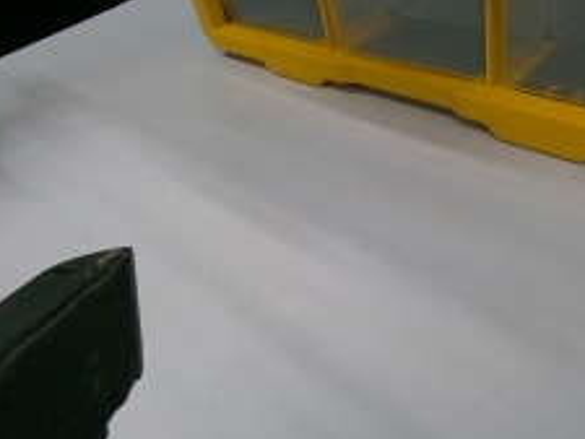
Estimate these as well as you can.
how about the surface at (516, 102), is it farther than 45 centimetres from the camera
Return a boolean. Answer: false
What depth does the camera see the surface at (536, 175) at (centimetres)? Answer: Maybe 27.3 centimetres.
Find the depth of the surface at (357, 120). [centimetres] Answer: I'd estimate 35.1 centimetres.
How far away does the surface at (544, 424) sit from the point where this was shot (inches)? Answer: That's 7.1 inches.
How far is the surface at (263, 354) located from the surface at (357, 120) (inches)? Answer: Somewhere around 6.8 inches.
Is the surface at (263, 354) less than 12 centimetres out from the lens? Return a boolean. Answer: false
